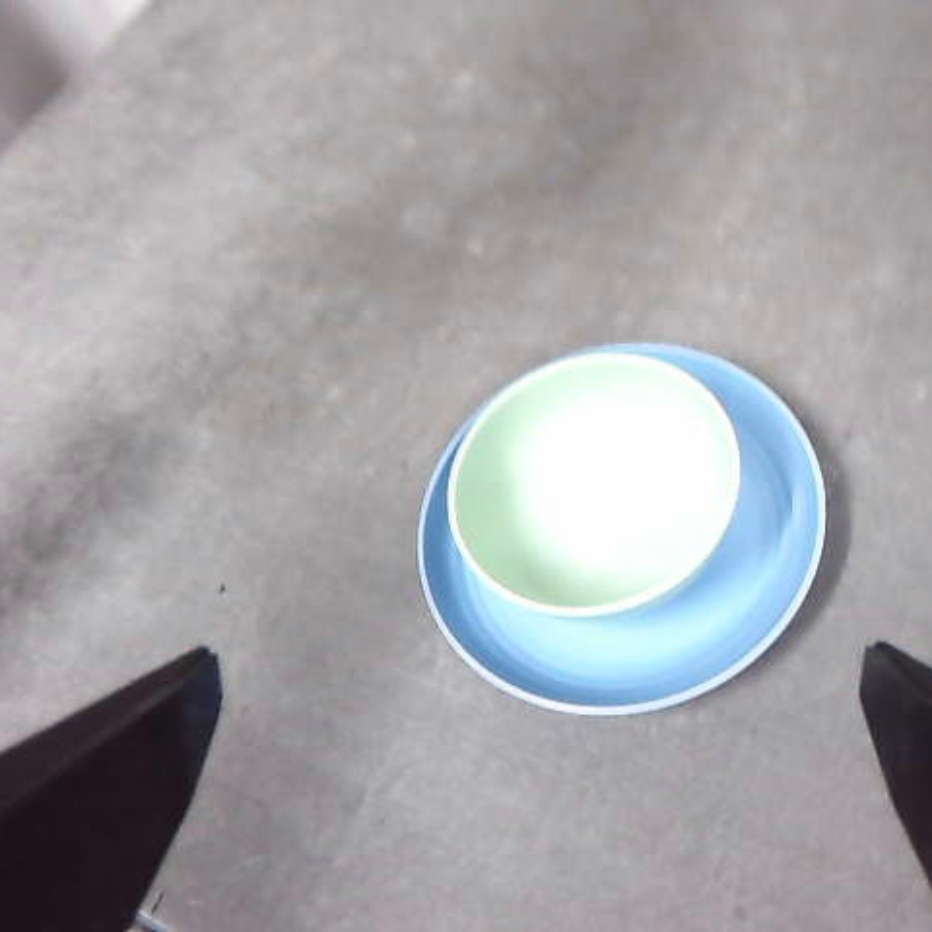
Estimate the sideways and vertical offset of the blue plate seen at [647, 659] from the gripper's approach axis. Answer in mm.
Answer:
It's 49 millimetres to the right and 159 millimetres down in the gripper's frame.
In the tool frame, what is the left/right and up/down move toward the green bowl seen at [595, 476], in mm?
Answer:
To center the green bowl seen at [595, 476] on the tool axis, the gripper moves 29 millimetres to the right and 98 millimetres down.
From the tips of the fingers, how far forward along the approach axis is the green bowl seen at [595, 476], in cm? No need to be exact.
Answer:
Close to 32 centimetres.
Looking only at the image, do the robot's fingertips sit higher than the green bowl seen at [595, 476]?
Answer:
No.
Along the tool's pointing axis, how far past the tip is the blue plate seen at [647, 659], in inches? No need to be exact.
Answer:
9 inches or so.
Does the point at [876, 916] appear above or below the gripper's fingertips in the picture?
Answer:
The point at [876, 916] appears below the gripper's fingertips in the picture.
